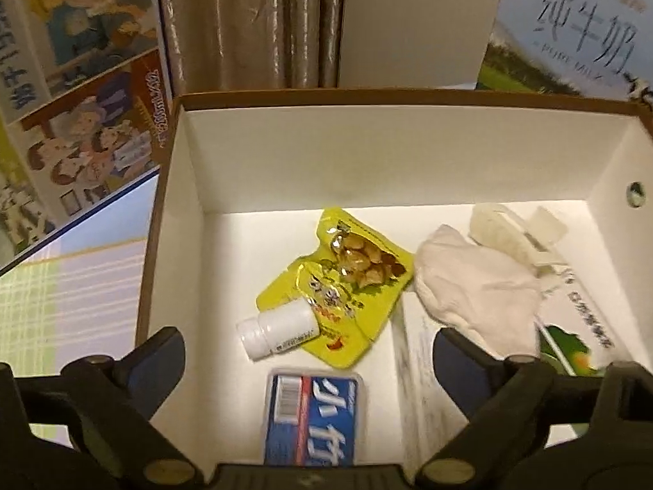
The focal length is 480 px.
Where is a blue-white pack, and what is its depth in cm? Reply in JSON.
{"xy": [311, 419], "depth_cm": 24.6}
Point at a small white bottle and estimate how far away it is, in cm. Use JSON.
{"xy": [280, 328], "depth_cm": 28.9}
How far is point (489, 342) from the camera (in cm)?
25.7
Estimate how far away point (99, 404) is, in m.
0.078
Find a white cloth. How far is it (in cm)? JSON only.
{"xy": [475, 287], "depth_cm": 27.6}
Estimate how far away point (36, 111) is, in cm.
26.8
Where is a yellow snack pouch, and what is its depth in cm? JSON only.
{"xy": [341, 287], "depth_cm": 31.3}
